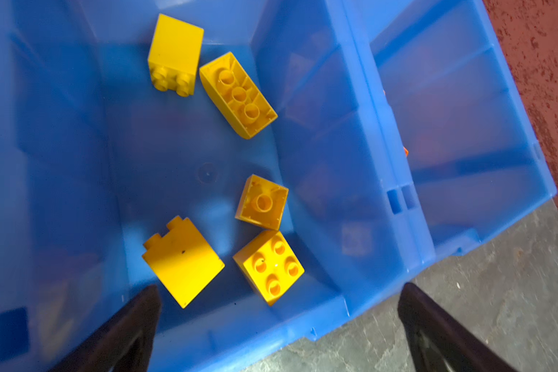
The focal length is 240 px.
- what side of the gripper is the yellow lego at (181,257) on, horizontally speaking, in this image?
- left
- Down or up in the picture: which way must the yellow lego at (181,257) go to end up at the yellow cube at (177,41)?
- up
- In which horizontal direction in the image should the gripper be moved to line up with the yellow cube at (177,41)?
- left
